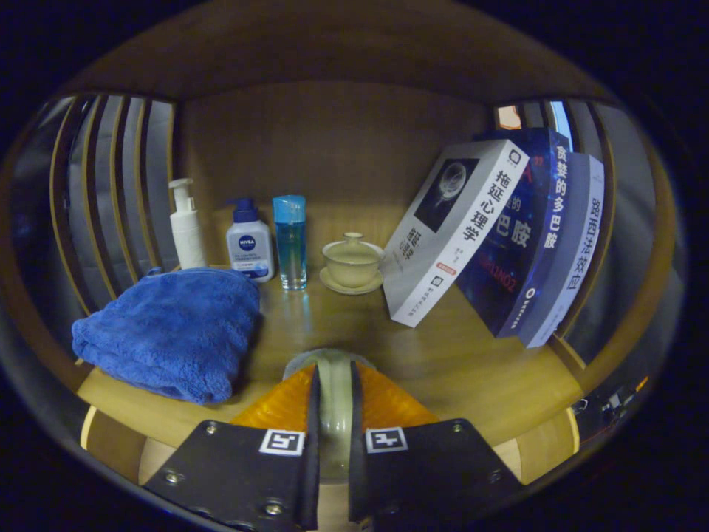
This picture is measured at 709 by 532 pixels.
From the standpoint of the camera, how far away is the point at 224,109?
265 millimetres

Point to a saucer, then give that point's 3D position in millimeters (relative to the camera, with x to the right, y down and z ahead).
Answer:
[346,290], at (-10, 35, 296)

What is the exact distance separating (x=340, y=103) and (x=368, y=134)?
0.074 meters

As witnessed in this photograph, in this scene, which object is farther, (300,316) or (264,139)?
(264,139)

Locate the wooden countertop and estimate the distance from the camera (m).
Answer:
(450,362), 0.206 m

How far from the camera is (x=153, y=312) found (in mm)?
159

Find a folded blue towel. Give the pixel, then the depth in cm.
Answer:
[173, 332], 14.3 cm

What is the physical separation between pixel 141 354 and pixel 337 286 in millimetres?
236

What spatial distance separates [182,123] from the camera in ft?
0.839

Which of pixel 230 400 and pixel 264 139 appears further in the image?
pixel 264 139

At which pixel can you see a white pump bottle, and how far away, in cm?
(186,226), 26.9 cm

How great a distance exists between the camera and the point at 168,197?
282 millimetres

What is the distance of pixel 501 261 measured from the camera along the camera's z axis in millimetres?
241

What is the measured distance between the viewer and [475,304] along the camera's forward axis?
11.52 inches

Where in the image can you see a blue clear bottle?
[290, 240]

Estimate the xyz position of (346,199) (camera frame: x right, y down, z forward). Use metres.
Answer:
(-0.012, -0.117, 0.358)

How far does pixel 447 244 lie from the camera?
21.3 centimetres

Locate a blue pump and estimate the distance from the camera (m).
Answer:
(249,242), 0.302 m

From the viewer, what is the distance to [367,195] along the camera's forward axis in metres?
0.358

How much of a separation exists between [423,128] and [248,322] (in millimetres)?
387

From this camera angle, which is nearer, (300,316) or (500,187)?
(500,187)

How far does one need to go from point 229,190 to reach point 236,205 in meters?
0.076

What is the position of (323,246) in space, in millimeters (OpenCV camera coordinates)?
(-50, -36, 386)
